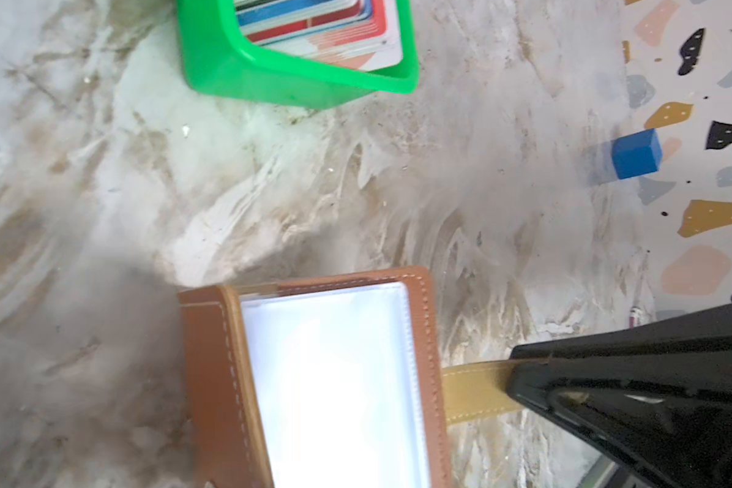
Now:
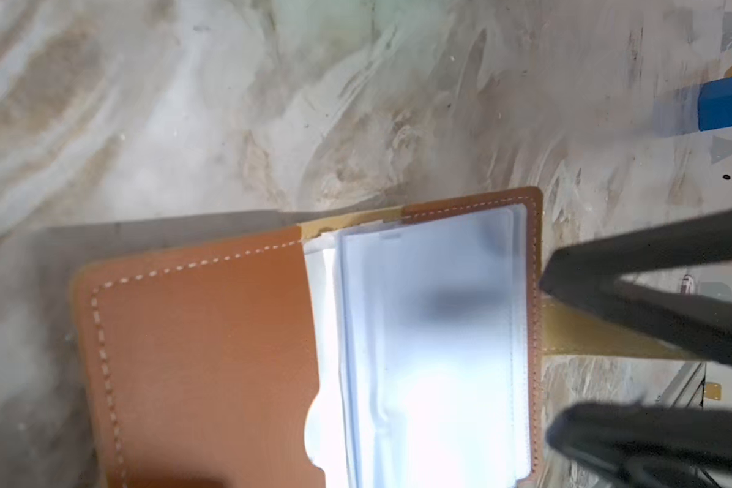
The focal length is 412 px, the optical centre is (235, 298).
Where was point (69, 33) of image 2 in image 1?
[21, 211]
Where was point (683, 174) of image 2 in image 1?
[607, 219]
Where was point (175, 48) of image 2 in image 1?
[96, 205]
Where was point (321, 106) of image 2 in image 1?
[215, 223]
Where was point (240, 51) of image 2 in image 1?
[145, 198]
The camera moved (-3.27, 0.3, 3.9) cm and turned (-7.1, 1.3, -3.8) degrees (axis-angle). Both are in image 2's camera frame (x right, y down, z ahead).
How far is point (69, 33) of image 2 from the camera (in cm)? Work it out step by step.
Match in image 1: (21, 211)
Lens distortion: small, but non-square pixels can throw off triangulation
Depth ≈ 7.7 cm
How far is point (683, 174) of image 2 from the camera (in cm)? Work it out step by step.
Match in image 1: (607, 219)
Lens distortion: small
With the camera's turn undone = (607, 219) rotated by (7.1, -1.3, 3.8) degrees = (607, 192)
Shift in x = 607 − 683 = -76 px
Pixels from centre = 607 − 235 = 372 px
Depth = (focal length × move right − pixels from centre × move ahead) ÷ shift = (412 × (-3.27) − 372 × 3.9) ÷ (-76) = (-1347.24 − 1450.8) ÷ (-76) = -2798.04 ÷ (-76) = 36.8 cm
